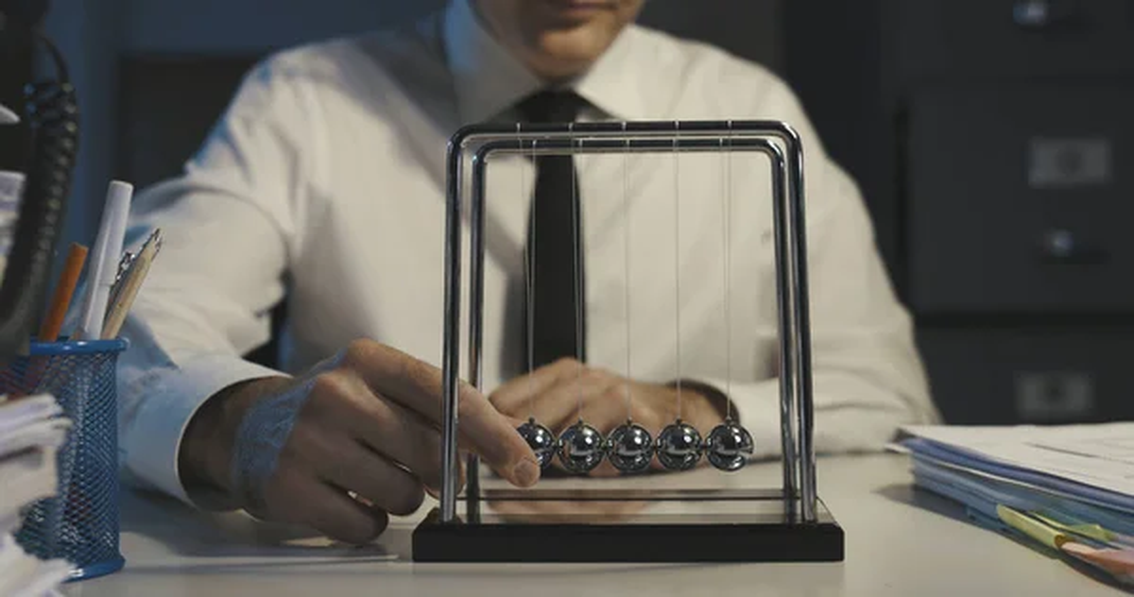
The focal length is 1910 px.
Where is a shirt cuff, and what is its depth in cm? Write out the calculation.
Location: (172, 416)
Edges: (137, 478), (212, 356)
Size in pixels = √((212 - 137)² + (478 - 356)²) = 143 px
Actual size ≈ 8.4 cm
Depth = focal length × actual size / size in pixels = 1910 × 8.4 / 143 = 112.2 cm
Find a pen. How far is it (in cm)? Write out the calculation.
Location: (104, 259)
Edges: (85, 337), (121, 182)
Size in pixels = √((121 - 85)² + (337 - 182)²) = 159 px
Actual size ≈ 7.2 cm
Depth = focal length × actual size / size in pixels = 1910 × 7.2 / 159 = 86.5 cm
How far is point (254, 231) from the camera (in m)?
1.555
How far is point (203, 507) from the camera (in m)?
1.057
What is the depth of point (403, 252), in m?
1.646
